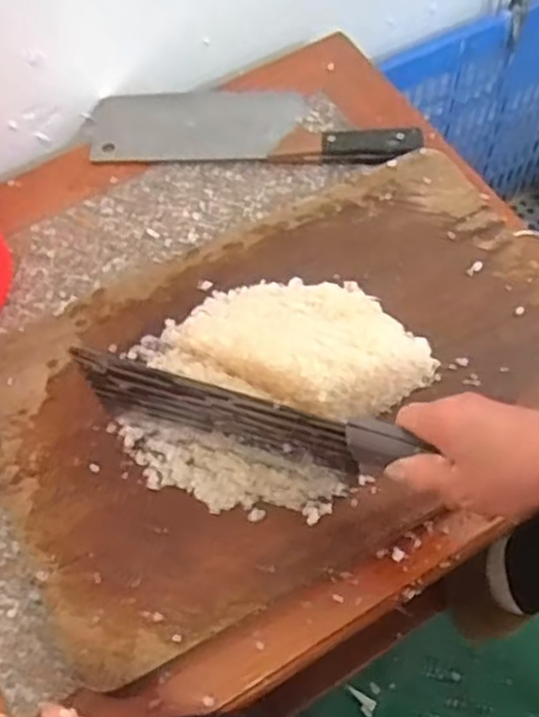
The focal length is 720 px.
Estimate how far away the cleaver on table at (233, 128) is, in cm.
65.9
